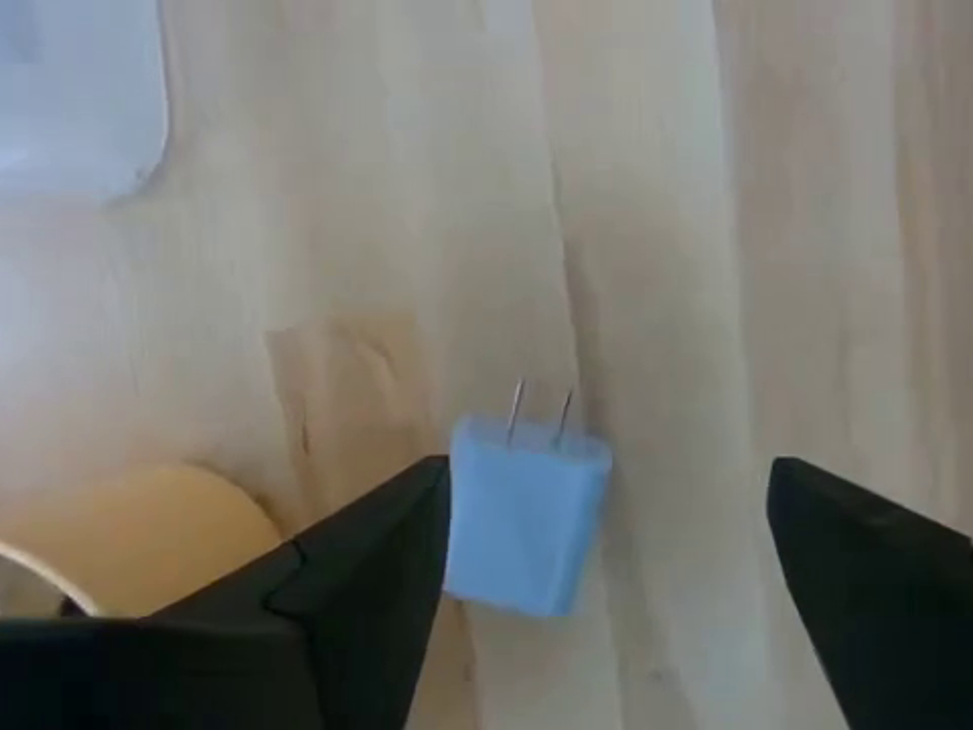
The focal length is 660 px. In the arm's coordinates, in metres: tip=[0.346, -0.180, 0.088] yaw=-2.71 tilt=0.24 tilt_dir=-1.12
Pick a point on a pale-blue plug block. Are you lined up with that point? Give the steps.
Pale-blue plug block: pixel (530, 516)
Spot straight below the gripper: (591, 408)
Error right in the image ≈ -0.017 m
Error up in the image ≈ -0.024 m
Image right, in the arm's axes = (cos(yaw), sin(yaw)) = (cos(-2.71), sin(-2.71)) = (-0.908, -0.418)
Image up, in the arm's axes = (-sin(yaw), cos(yaw)) = (0.418, -0.908)
Move = error right × image right + error up × image up = -0.017 × (-0.908, -0.418) + (-0.024) × (0.418, -0.908) = (0.005, 0.029) m
New position = tip + move = (0.346, -0.180) + (0.005, 0.029) = (0.351, -0.151) m
Length of the move = √(0.005² + 0.029²) = 0.029 m
Lined up (within 0.02 m)? 0.029 ≥ 0.02, so no
